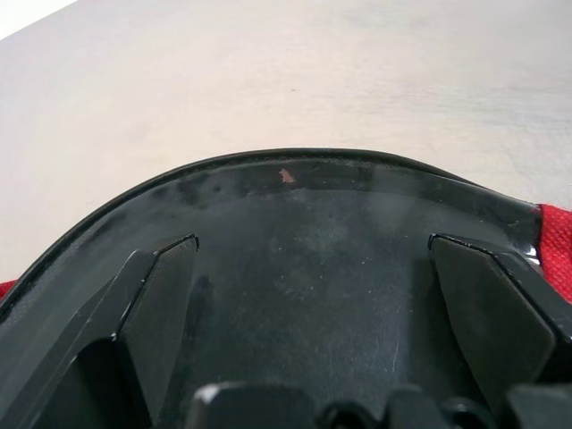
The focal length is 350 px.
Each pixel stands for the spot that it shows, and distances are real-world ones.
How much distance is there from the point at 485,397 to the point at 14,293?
0.140 meters

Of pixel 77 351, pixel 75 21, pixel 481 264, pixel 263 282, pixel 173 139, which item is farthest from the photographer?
pixel 75 21

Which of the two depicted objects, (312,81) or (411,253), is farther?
(312,81)

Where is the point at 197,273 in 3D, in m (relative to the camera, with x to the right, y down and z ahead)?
(-0.028, 0.018, 0.113)

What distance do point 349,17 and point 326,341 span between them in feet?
0.907

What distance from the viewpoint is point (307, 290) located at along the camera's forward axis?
4.13 inches

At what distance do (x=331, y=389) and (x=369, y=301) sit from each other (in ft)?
0.086

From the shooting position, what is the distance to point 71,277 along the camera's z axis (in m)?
0.118

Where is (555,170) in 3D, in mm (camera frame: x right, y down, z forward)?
(116, -20, 148)

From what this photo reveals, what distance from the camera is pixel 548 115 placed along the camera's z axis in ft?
0.565

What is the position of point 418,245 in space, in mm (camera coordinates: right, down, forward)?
(42, 9, 111)

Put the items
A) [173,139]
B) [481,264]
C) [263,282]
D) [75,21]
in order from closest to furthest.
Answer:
[481,264], [263,282], [173,139], [75,21]

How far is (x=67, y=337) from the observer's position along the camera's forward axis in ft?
0.193

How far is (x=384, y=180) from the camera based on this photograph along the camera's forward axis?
0.126 meters

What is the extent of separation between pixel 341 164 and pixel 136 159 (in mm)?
119

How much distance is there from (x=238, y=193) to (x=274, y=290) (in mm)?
44

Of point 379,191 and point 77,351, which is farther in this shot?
point 379,191

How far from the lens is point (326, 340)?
3.72 inches

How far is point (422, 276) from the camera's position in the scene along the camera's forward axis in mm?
104

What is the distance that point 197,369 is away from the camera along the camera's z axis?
0.094m

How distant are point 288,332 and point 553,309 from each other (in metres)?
0.061

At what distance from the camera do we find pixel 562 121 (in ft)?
0.552

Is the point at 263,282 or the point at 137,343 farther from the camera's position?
the point at 263,282
